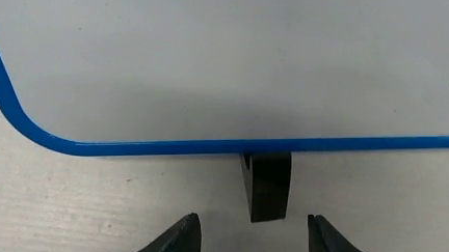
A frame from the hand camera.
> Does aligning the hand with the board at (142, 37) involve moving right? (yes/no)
no
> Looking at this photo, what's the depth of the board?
roughly 0.155 meters
